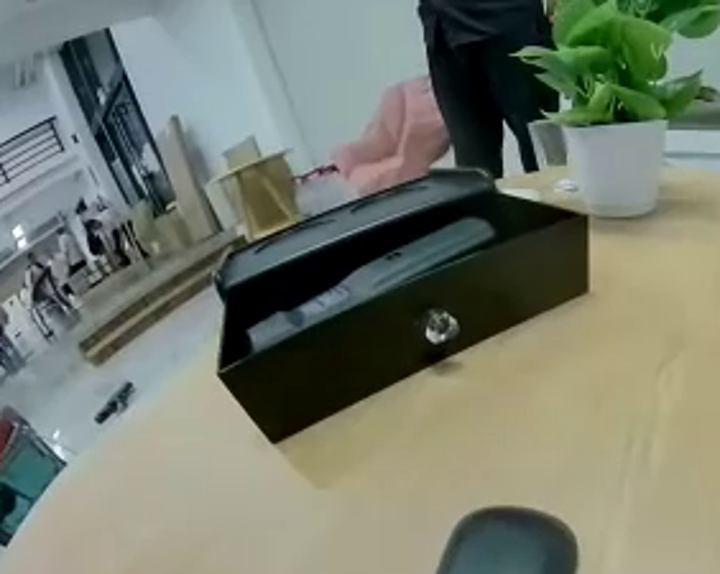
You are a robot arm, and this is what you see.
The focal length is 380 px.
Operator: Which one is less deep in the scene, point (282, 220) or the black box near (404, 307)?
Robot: The black box near (404, 307)
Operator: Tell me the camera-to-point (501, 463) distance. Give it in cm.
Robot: 14.5 cm
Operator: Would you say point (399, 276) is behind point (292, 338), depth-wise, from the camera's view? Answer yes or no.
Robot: Yes
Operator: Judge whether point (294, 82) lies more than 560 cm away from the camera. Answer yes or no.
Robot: No
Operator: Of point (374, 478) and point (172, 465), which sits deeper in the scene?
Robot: Point (172, 465)
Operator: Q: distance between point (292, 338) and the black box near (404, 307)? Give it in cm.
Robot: 6.2 cm
